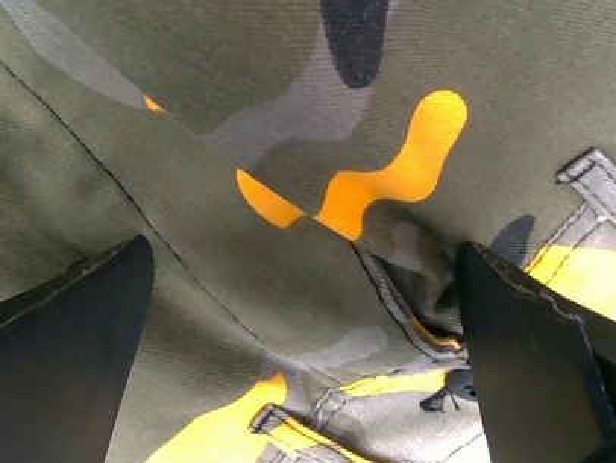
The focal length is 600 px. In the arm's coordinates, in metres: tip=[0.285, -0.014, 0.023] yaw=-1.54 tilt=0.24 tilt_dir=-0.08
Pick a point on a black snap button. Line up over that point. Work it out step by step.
Black snap button: pixel (460, 384)
Where the gripper would land: (303, 255)
Error right in the picture ≈ 0.044 m
Error up in the picture ≈ -0.041 m
Picture right, in the arm's axes = (cos(yaw), sin(yaw)) = (cos(-1.54), sin(-1.54)) = (0.031, -1.000)
Picture up, in the arm's axes = (-sin(yaw), cos(yaw)) = (1.000, 0.031)
Move = error right × picture right + error up × picture up = 0.044 × (0.031, -1.000) + (-0.041) × (1.000, 0.031) = (-0.040, -0.045) m
Target = tip + move = (0.285, -0.014) + (-0.040, -0.045) = (0.245, -0.059) m
Length of the move = √((-0.040)² + (-0.045)²) = 0.060 m
Lined up already (within 0.02 m)? 0.060 ≥ 0.02, so no
